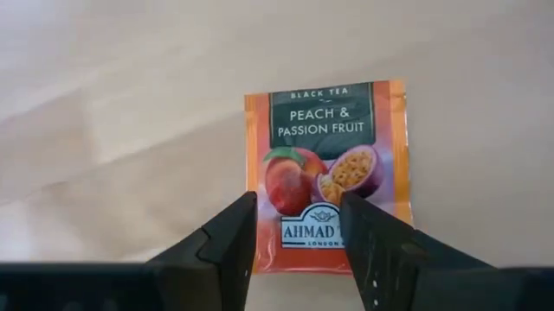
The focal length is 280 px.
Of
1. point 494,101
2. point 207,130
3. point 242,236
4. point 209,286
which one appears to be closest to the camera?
point 209,286

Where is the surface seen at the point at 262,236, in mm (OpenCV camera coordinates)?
(-6, 33, 115)

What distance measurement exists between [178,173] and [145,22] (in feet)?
0.287

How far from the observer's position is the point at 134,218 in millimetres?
139

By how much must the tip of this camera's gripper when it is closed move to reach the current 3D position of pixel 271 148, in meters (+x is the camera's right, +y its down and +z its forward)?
(-0.013, -0.021, 0.009)

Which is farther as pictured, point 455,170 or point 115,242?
point 115,242

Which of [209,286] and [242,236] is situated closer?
[209,286]

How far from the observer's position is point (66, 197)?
0.498 ft

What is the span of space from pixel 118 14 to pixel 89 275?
0.171 meters

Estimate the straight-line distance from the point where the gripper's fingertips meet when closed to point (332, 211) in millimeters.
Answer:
11

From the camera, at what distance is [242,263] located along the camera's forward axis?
7.2 centimetres

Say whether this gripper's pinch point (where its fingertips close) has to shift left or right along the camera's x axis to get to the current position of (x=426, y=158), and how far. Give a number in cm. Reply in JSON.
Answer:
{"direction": "right", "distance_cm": 4.6}

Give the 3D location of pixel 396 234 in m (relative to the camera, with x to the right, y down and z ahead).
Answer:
(0.028, 0.019, 0.067)

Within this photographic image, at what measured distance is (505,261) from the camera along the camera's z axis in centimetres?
9.6

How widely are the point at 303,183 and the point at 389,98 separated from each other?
4.8 cm

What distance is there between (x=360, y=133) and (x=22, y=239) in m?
0.189

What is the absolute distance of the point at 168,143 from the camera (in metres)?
0.139

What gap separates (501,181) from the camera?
99mm

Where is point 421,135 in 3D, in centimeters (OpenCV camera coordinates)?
(5.6, -0.7, 10.8)

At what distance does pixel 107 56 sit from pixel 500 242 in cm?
20.3

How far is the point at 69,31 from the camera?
0.552 feet

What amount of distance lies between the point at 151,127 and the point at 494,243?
154 millimetres

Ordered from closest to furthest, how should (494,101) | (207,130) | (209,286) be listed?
(209,286) < (494,101) < (207,130)

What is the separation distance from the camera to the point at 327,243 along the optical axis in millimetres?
108

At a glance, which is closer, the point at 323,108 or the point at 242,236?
the point at 242,236

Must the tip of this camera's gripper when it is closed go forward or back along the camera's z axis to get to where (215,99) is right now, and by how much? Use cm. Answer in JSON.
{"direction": "forward", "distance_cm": 2.6}

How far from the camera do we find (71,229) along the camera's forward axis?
0.486 feet
